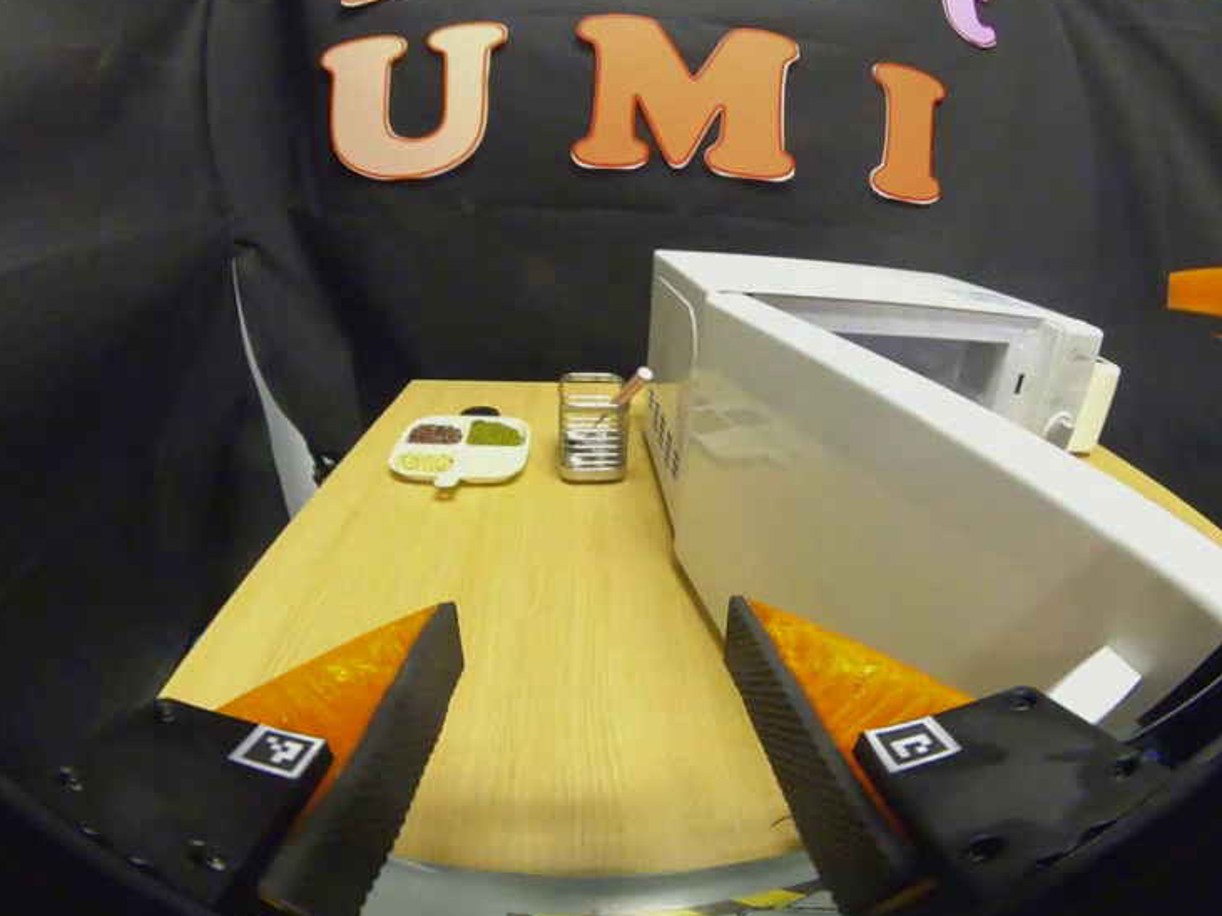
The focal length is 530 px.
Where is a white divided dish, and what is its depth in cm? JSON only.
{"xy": [482, 463], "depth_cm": 59.2}
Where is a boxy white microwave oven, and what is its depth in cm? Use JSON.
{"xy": [875, 405], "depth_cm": 20.5}
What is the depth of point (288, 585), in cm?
38.6
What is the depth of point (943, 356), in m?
0.432
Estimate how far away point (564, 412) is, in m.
0.625
